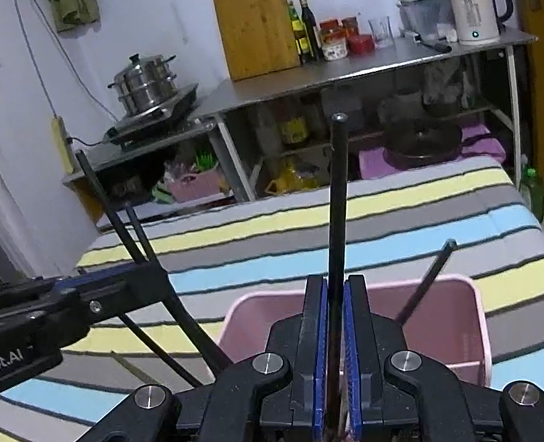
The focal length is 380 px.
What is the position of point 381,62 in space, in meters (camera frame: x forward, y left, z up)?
(1.122, -0.346, 0.514)

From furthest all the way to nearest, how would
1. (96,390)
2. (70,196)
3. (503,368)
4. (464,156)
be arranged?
1. (70,196)
2. (464,156)
3. (96,390)
4. (503,368)

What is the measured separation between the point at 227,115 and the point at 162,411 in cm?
129.9

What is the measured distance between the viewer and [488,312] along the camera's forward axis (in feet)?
1.006

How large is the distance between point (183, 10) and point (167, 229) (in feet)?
4.060

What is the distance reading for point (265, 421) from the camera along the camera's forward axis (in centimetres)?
7.0

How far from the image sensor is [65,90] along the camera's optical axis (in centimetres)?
146.0

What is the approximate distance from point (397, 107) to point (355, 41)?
0.323 metres

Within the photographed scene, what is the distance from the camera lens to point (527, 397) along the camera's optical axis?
0.059 meters

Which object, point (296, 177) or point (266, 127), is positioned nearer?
point (266, 127)

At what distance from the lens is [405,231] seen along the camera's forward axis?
1.487ft

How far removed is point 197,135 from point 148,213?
1.380 feet

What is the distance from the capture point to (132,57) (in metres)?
1.344

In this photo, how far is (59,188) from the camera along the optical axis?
140.3 cm

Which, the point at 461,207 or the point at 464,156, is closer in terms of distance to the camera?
the point at 461,207

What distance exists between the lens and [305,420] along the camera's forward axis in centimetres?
6.9

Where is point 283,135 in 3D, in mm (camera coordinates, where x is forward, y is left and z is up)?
(1575, -43, 358)

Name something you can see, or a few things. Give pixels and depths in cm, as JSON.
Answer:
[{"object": "pink utensil basket", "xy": [433, 315], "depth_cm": 20.7}]
